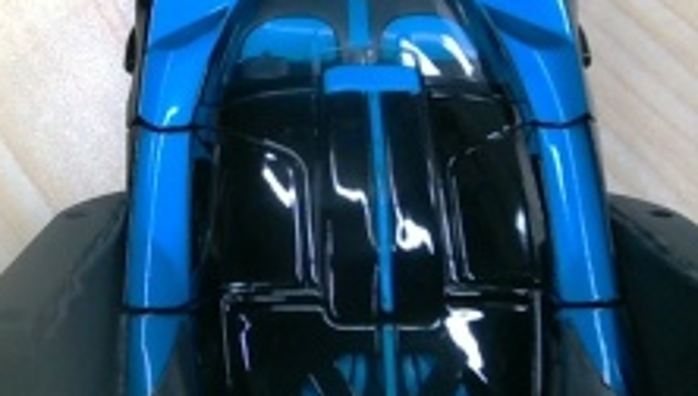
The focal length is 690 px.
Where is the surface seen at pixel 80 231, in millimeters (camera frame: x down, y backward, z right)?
(4, -78, -32)

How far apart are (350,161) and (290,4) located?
0.022 meters

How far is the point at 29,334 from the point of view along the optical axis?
6.0 cm

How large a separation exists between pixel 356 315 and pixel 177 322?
0.065ft

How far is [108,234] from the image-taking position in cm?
7.8

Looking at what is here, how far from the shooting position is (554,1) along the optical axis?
8.6 cm

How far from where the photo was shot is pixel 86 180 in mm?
113

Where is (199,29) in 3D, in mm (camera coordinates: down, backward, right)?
(-21, -83, -18)

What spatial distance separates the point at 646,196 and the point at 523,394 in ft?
0.186

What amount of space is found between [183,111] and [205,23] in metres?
0.012

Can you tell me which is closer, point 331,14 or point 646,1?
point 331,14

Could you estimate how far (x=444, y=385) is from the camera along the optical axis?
71 millimetres

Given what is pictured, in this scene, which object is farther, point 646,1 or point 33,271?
point 646,1

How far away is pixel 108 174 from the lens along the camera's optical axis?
11.4cm

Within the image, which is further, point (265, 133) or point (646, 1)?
point (646, 1)

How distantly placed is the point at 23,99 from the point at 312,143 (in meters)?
0.070

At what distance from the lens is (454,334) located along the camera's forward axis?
2.86 inches

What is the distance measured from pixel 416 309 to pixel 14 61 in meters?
0.092

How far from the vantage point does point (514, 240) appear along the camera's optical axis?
7.7cm

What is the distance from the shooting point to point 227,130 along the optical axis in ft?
0.258

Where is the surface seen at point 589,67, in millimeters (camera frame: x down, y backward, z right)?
(-23, -125, 43)
